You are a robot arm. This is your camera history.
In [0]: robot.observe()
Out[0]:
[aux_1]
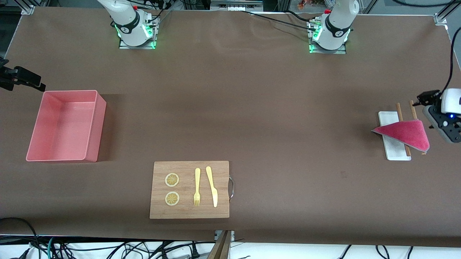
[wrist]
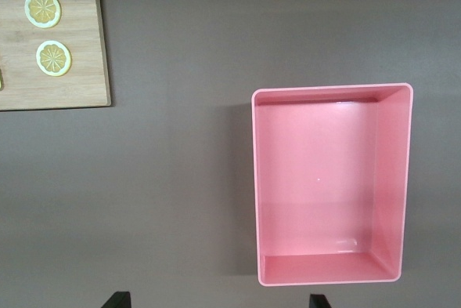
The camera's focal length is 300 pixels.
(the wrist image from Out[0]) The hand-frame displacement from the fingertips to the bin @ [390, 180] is 268 mm to the right, 33 mm up and 360 mm forward.
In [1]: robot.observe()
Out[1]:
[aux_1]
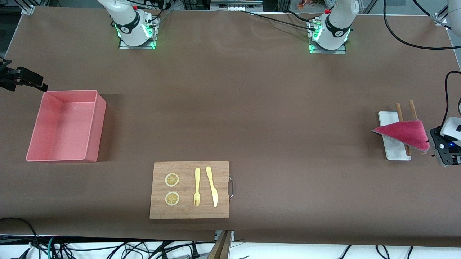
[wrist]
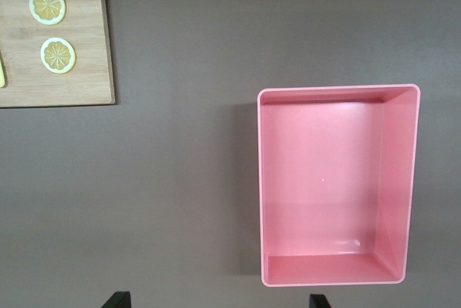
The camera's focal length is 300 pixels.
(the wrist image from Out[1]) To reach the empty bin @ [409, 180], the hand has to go right.
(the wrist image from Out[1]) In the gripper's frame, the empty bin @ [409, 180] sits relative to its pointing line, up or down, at 37 mm up.
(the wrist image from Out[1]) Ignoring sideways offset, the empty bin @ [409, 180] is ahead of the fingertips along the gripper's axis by 312 mm.
